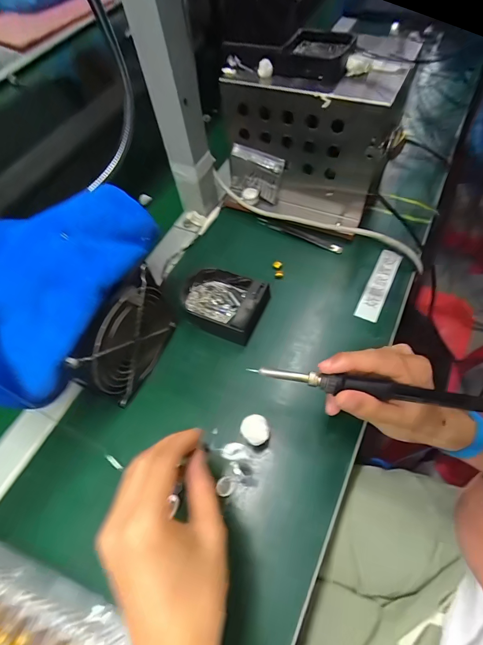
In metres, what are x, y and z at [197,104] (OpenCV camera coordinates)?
(-0.052, -0.259, 0.406)

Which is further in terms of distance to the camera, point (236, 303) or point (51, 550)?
point (236, 303)

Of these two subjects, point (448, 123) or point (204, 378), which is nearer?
point (204, 378)

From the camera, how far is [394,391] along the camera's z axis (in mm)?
279

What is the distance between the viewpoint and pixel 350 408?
0.27 metres

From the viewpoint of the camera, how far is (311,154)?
431 millimetres

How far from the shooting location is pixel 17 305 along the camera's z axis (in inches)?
10.08

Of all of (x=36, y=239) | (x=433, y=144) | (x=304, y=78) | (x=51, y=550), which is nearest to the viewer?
(x=36, y=239)

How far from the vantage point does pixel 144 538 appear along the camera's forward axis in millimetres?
189

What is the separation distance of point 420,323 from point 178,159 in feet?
1.79

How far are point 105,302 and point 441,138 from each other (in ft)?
1.88

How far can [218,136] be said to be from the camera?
0.45 metres

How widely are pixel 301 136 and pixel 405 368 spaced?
30.5 cm

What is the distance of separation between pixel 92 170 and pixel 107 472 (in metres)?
0.46

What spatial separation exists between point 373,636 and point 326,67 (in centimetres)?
62.8

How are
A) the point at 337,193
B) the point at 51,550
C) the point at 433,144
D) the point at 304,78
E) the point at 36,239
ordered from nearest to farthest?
the point at 36,239 → the point at 51,550 → the point at 304,78 → the point at 337,193 → the point at 433,144

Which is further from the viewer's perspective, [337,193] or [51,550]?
[337,193]

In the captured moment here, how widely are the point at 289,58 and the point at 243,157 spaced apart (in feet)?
0.40

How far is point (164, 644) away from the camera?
183mm

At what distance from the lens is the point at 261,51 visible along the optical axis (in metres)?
0.39

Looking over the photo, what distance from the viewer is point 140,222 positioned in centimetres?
32.4

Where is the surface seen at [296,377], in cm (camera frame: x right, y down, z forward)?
(4.8, 4.7, 29.4)

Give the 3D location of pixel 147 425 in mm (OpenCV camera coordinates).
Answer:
(-102, 111, 369)
